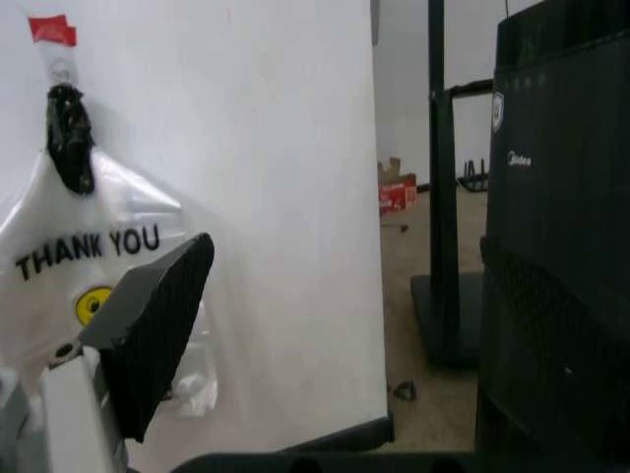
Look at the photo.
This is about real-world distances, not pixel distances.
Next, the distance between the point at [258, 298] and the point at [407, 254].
1235 millimetres.
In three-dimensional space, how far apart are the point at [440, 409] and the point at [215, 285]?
596 millimetres.
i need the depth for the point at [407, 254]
1683 millimetres.
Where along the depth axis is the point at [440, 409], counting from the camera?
791 millimetres.
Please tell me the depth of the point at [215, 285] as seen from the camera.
585 millimetres.
